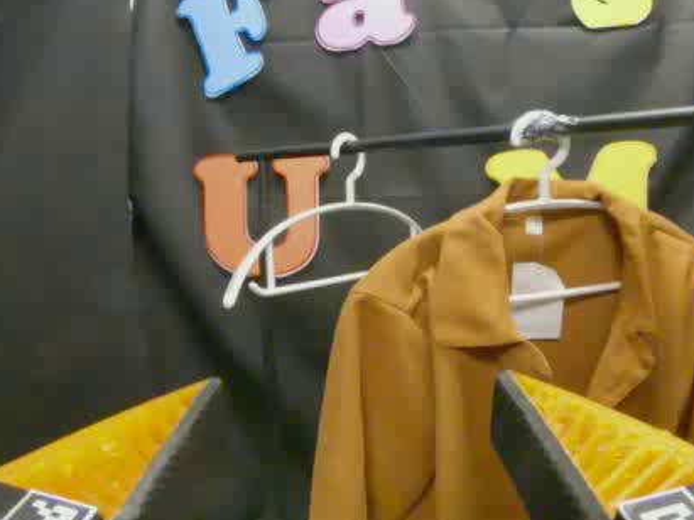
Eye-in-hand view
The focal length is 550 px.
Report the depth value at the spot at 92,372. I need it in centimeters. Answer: about 103.5 centimetres
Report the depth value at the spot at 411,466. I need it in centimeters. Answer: about 48.9 centimetres
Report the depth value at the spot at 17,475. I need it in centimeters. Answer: about 9.7 centimetres
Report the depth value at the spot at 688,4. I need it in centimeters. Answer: about 83.1 centimetres
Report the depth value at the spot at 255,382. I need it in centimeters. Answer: about 118.5 centimetres
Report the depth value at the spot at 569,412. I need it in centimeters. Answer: about 13.6 centimetres
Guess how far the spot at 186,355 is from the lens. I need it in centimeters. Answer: about 122.8 centimetres
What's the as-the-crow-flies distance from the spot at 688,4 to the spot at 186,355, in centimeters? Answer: about 140.0 centimetres
